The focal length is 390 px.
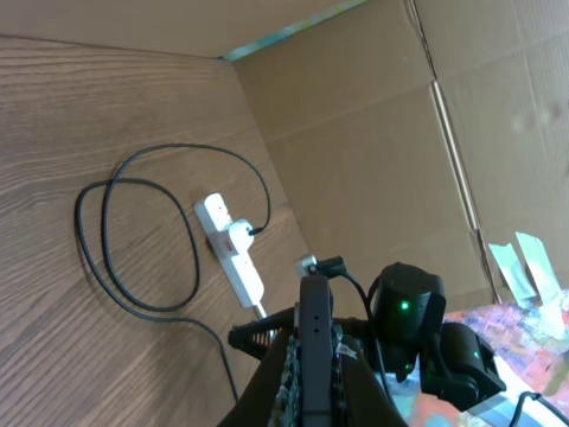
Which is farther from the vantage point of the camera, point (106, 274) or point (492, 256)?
point (492, 256)

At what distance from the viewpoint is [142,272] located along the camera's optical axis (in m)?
0.513

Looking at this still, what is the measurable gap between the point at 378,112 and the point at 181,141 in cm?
46.9

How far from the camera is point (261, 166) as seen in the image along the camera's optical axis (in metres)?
0.946

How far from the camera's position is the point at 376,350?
16.02 inches

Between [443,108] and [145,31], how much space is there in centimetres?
62.9

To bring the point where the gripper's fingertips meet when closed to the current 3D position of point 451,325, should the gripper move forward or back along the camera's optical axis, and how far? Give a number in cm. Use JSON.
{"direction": "forward", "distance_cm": 33.9}

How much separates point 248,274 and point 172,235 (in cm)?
16.8

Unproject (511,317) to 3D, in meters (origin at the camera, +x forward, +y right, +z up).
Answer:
(0.965, 0.603, -0.276)

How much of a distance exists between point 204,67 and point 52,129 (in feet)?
1.435

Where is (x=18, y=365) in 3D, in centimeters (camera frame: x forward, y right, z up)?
(35.6, -23.0, -13.2)

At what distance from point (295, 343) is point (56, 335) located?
388 millimetres

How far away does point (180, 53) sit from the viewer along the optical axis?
29.59 inches

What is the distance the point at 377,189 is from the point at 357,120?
17.7 cm

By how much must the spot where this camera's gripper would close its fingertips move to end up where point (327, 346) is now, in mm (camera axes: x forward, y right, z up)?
(-9, 1, 4)

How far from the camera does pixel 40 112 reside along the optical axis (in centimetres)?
45.1

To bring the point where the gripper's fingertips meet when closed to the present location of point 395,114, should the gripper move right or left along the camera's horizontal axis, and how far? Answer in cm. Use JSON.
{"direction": "right", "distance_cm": 25.3}

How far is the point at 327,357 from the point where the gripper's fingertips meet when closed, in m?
0.011

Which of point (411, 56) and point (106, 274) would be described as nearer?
point (106, 274)

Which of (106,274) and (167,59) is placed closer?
(106,274)

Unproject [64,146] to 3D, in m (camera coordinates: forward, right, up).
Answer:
(0.464, -0.250, 0.077)

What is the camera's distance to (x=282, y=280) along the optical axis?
871mm

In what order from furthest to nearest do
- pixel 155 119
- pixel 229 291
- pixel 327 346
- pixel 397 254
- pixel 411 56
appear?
pixel 397 254 > pixel 411 56 > pixel 229 291 > pixel 155 119 > pixel 327 346

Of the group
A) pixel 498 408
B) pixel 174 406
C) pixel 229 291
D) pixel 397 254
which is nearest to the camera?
pixel 498 408

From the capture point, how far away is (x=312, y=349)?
8.6 centimetres

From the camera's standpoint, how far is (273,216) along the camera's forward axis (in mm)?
925

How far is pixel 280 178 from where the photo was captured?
3.362 ft
